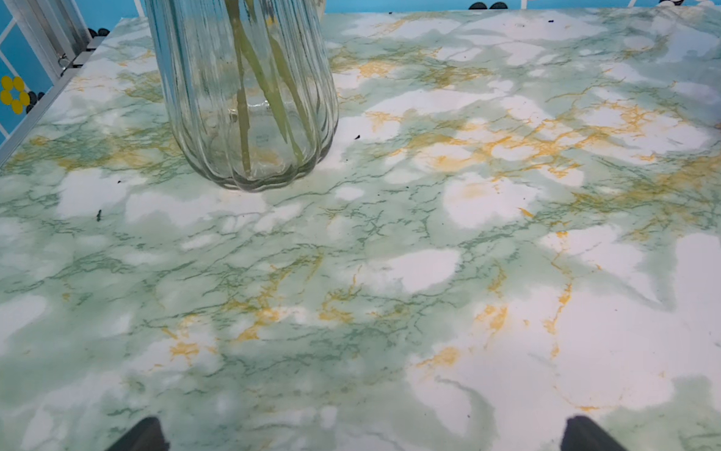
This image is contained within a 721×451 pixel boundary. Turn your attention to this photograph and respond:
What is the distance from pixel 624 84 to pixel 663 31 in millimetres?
115

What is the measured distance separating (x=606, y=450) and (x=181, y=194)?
24.6 cm

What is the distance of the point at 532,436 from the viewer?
0.567ft

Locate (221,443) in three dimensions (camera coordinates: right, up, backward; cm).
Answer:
(-5.7, -8.3, -17.1)

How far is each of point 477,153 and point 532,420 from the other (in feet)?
0.533

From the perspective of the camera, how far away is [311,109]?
0.245 metres

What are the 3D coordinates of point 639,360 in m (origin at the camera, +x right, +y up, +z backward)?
(0.128, -0.058, -0.192)

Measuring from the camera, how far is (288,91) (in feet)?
0.753

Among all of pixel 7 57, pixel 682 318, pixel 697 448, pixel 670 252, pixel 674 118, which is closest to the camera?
pixel 697 448

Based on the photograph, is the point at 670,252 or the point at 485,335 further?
the point at 670,252

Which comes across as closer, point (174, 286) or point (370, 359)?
point (370, 359)

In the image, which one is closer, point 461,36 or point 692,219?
point 692,219

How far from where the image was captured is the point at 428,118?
30.7 centimetres

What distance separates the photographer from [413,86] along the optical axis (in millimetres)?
334

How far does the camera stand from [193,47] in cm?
20.3

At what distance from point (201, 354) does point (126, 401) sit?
0.034 metres

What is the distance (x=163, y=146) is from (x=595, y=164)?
0.297 metres

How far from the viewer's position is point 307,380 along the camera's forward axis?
0.611 ft

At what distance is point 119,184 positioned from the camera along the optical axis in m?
0.262

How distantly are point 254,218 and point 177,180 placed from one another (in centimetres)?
6.5

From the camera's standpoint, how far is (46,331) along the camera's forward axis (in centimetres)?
20.0

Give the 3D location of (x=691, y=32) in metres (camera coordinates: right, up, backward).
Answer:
(0.319, 0.175, -0.392)

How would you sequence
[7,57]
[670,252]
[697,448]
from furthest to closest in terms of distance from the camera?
[7,57] → [670,252] → [697,448]
